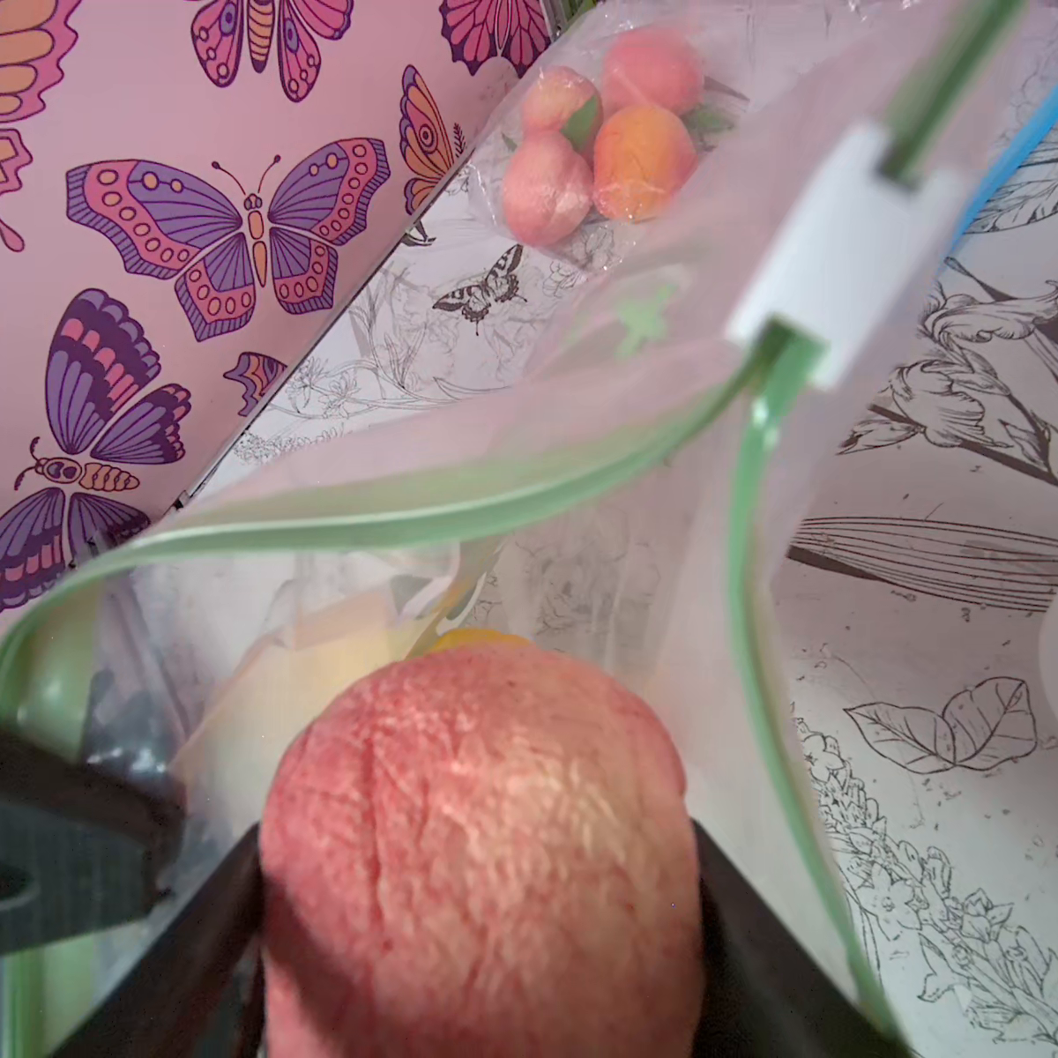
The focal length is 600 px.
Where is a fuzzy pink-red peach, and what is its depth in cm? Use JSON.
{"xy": [480, 844], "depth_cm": 7.0}
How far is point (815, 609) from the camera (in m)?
0.292
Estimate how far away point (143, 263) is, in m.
0.529
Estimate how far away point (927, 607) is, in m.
0.272
